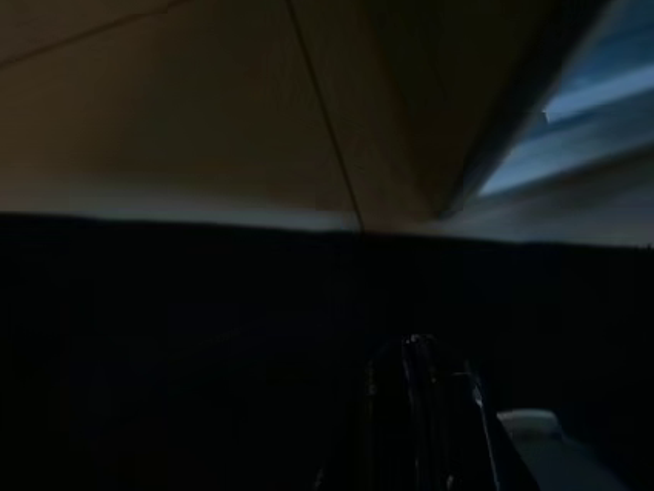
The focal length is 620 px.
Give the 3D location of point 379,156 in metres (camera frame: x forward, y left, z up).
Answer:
(0.657, -0.057, 0.094)

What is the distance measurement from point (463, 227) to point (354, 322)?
0.15m

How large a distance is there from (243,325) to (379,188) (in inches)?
8.05

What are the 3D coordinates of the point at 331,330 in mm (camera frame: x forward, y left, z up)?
(639, -6, -89)

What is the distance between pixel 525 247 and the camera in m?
0.62

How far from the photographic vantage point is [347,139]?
2.181 feet

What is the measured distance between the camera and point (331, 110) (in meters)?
0.67

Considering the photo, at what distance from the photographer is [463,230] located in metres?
0.63

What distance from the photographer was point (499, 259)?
0.62 metres

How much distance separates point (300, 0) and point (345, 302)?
0.34 meters

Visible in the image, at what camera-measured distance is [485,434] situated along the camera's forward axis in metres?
0.07

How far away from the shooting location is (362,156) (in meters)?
0.66

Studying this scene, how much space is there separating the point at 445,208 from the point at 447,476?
50.9 centimetres

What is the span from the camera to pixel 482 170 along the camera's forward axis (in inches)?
15.89

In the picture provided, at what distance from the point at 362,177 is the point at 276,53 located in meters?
0.17

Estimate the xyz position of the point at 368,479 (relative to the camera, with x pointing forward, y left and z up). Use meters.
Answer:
(0.072, -0.005, -0.029)

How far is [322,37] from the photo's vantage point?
2.251 ft
